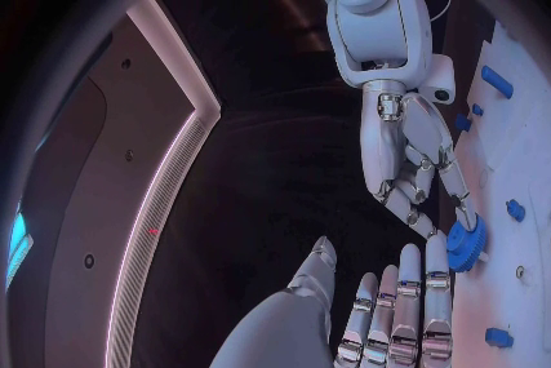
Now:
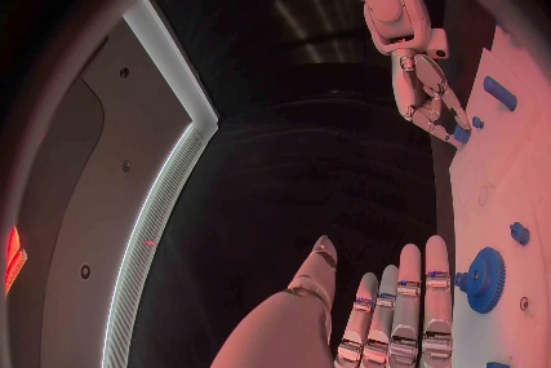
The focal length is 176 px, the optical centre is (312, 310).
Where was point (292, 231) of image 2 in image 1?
[296, 217]
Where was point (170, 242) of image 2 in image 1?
[174, 230]
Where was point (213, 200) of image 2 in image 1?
[217, 188]
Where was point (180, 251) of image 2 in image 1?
[183, 238]
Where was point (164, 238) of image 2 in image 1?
[167, 226]
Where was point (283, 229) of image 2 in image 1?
[287, 214]
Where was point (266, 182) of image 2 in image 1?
[270, 169]
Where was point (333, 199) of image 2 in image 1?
[337, 185]
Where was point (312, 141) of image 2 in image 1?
[316, 128]
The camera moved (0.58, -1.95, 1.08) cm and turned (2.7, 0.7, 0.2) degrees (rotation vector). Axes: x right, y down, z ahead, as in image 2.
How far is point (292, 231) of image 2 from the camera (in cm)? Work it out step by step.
In image 1: (296, 217)
Lens distortion: too large to triangulate
Depth ≈ 73.5 cm
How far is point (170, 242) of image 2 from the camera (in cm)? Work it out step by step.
In image 1: (174, 230)
Lens distortion: too large to triangulate
Depth ≈ 98.2 cm
